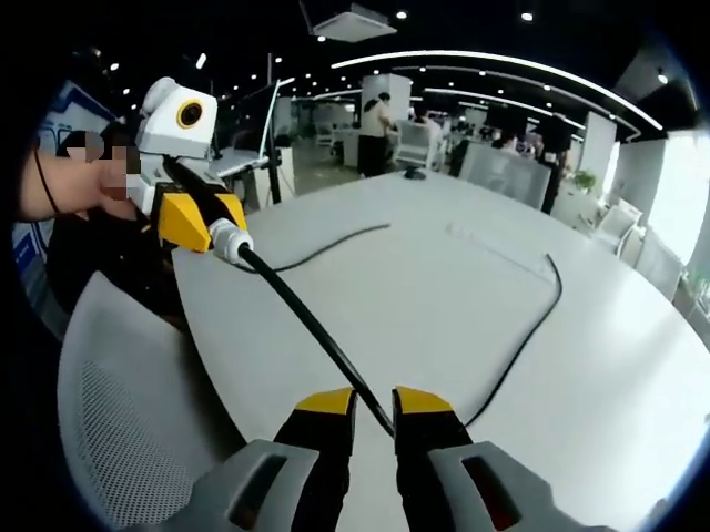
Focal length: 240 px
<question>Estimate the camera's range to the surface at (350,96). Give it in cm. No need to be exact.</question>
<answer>423 cm</answer>
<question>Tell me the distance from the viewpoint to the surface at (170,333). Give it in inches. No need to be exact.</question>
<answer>11 in</answer>
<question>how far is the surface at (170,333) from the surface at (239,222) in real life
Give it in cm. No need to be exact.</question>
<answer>31 cm</answer>
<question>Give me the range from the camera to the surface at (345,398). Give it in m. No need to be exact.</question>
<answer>0.09 m</answer>
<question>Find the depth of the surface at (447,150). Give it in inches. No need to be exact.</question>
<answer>120 in</answer>
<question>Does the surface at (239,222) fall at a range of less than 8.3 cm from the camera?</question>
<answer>no</answer>
